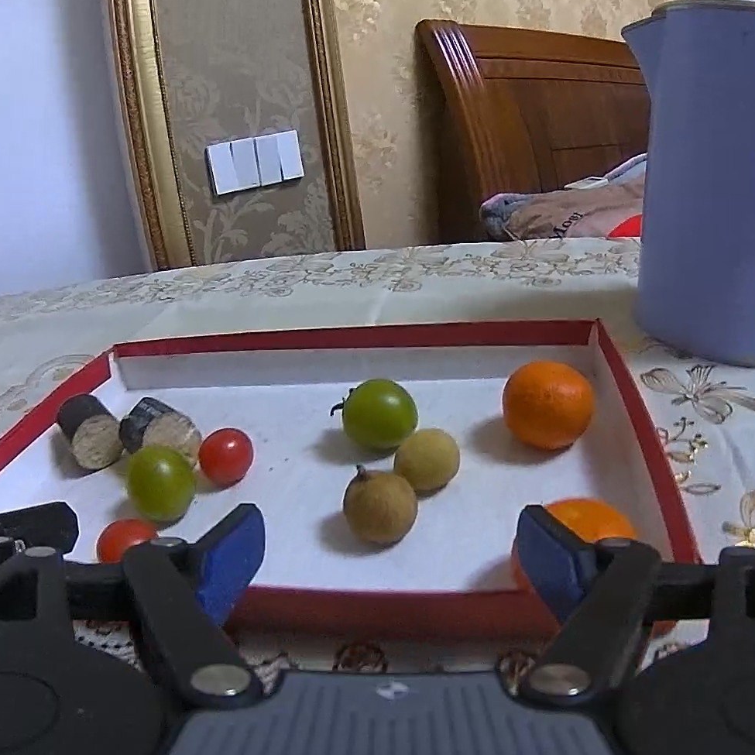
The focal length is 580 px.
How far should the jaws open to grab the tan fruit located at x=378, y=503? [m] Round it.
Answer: 0.03 m.
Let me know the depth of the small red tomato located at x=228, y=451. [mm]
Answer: 265 mm.
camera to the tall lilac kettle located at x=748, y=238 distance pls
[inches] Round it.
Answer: 12 in.
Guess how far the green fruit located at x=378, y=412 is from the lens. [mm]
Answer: 268 mm.
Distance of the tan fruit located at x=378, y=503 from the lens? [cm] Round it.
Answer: 22 cm.
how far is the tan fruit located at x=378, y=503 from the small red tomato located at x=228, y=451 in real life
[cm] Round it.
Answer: 9 cm.
